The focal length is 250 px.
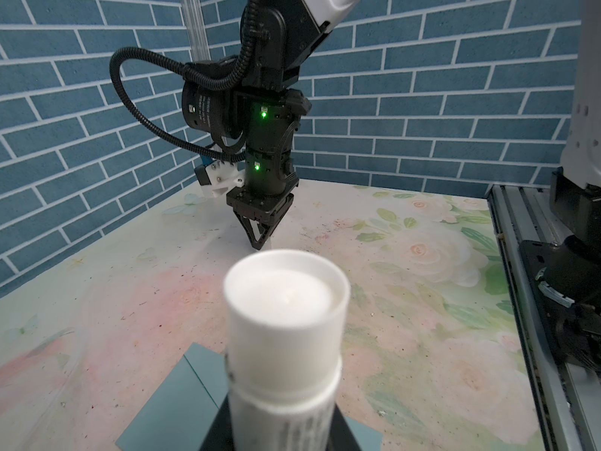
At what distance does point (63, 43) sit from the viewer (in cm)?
43.2

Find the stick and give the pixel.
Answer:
(286, 324)

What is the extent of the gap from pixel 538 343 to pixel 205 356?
373 millimetres

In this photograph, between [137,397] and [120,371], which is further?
[120,371]

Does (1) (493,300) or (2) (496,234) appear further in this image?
(2) (496,234)

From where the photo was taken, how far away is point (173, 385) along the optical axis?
0.25 meters

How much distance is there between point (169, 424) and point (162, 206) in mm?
493

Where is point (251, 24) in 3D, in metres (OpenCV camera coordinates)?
(-0.042, -0.155, 0.220)

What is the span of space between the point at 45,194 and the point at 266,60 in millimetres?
488

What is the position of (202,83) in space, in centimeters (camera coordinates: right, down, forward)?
(-10.2, -13.4, 26.0)

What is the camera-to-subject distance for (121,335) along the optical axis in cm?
30.8

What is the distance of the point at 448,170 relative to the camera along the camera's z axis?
2.026ft

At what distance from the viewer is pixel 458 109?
1.829 feet

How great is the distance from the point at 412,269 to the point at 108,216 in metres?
0.62

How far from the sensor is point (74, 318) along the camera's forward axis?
1.085 ft

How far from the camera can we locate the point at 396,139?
62.6 cm

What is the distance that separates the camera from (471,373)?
0.873 ft

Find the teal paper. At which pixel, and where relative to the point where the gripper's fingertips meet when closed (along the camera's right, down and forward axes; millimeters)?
(174,406), offset (-120, 116, 147)

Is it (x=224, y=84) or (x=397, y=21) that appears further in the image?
(x=397, y=21)
